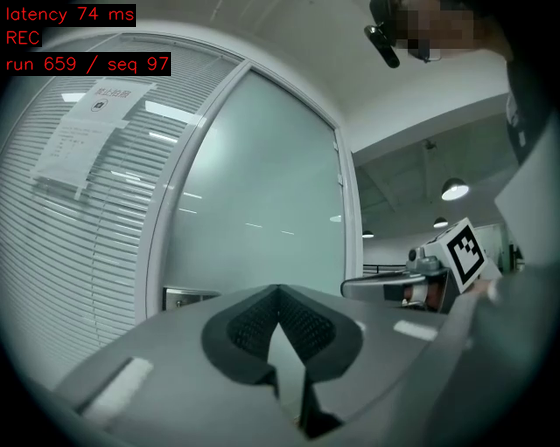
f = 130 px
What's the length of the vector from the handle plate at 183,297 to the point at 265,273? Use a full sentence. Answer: Between the handle plate at 183,297 and the point at 265,273, the distance is 266 millimetres.
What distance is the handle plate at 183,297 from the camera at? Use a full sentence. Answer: The handle plate at 183,297 is at a depth of 281 millimetres.
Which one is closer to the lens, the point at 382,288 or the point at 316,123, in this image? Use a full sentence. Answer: In the depth comparison of the point at 382,288 and the point at 316,123, the closer one is the point at 382,288.
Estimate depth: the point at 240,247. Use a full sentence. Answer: Relative to the camera, the point at 240,247 sits at a depth of 408 millimetres.
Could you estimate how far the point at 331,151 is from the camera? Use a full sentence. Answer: By my estimate, the point at 331,151 is 858 millimetres from the camera.
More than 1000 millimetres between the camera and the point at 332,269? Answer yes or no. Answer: no
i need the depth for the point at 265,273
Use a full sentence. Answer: The distance from the camera to the point at 265,273 is 442 millimetres.
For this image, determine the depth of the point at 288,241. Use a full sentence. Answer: In camera coordinates, the point at 288,241 has a depth of 518 millimetres.
